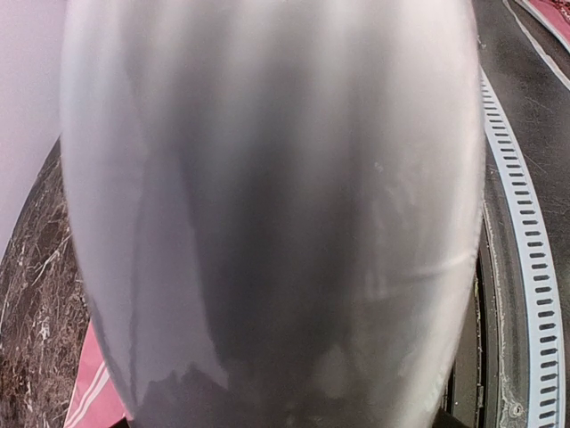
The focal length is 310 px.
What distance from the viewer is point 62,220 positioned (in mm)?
409

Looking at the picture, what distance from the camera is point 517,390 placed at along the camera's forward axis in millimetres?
161

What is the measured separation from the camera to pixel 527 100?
0.28m

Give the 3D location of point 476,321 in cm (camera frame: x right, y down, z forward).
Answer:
(16.3, 8.6, 20.2)

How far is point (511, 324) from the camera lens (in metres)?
0.19

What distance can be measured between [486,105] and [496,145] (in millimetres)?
66

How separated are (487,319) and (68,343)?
0.45 m

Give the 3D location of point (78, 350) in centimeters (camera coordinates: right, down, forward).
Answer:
(-23.9, 16.3, 28.9)

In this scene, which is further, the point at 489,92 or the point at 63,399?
the point at 489,92

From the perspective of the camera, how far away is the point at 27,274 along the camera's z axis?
38.1cm

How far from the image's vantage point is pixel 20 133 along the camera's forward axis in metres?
0.49

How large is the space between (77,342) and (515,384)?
45.3cm

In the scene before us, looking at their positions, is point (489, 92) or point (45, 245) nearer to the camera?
point (489, 92)

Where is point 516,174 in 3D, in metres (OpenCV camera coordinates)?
(0.245, -0.042, 0.245)

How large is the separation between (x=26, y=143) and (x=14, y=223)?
179mm

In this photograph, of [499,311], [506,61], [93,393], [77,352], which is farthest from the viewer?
[506,61]

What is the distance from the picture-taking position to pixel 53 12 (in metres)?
0.51

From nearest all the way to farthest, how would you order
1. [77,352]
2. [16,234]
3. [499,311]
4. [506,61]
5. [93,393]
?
1. [499,311]
2. [93,393]
3. [77,352]
4. [506,61]
5. [16,234]

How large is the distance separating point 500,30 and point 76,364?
79.4cm

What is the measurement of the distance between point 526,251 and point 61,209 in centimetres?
62.6

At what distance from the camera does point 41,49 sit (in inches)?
19.94

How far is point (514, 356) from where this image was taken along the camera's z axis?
6.89 inches

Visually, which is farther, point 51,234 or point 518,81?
point 51,234
